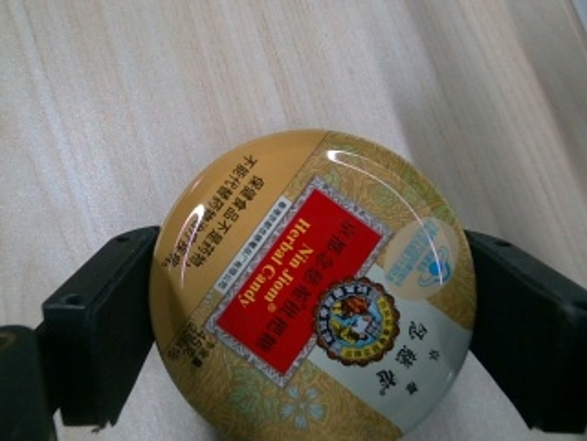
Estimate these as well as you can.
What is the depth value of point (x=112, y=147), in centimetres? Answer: The camera is 11.0 cm from point (x=112, y=147).
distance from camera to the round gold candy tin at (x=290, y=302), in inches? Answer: Looks like 3.3 in.
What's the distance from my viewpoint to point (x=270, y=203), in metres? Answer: About 0.087 m from the camera.
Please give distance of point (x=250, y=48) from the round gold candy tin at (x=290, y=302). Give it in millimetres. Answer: Straight line: 77 mm.
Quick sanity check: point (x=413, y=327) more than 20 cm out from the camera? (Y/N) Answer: N.
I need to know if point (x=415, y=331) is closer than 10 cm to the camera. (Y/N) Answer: Y.
